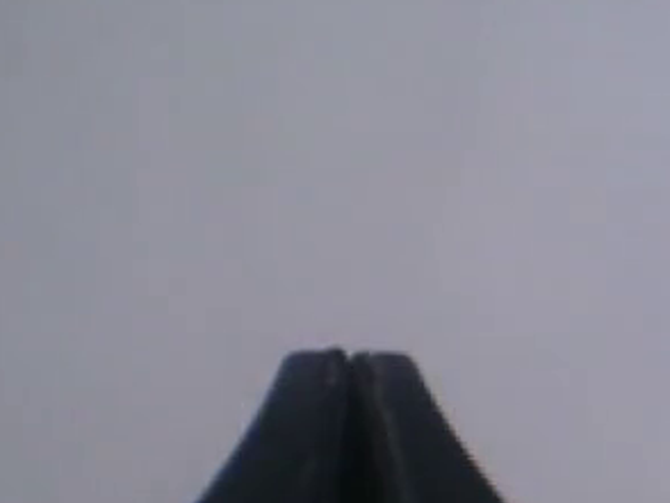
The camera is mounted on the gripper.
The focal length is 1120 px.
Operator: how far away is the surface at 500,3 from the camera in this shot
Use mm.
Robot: It's 606 mm away.
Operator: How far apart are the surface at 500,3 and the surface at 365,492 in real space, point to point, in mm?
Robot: Somewhere around 542 mm.
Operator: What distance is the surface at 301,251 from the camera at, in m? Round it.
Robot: Its depth is about 0.64 m.
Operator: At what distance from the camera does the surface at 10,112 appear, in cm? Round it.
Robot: The depth is 62 cm.
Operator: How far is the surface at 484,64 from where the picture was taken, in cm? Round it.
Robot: It's roughly 62 cm from the lens.
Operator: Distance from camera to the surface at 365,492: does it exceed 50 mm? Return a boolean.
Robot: True
